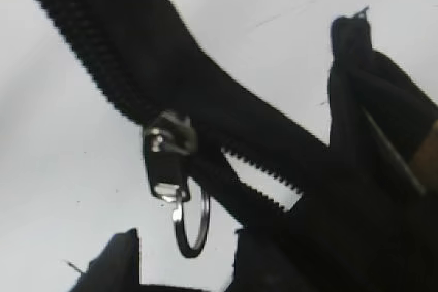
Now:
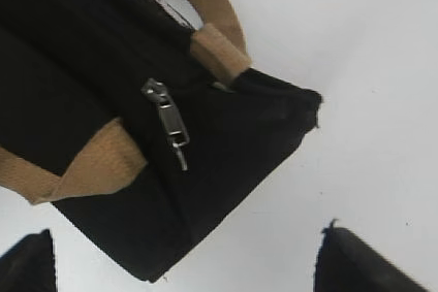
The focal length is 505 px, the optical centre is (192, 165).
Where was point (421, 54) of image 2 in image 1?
out of view
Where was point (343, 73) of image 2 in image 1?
out of view
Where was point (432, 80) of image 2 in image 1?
out of view
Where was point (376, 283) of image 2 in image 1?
on the gripper
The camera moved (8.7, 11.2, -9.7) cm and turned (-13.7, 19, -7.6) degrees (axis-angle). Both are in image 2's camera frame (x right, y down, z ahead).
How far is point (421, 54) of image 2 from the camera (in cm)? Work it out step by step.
Match in image 1: out of view, so can't triangulate
Depth ≈ 39.1 cm
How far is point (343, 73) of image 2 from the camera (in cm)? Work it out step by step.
Match in image 1: out of view, so can't triangulate
Depth ≈ 39.0 cm
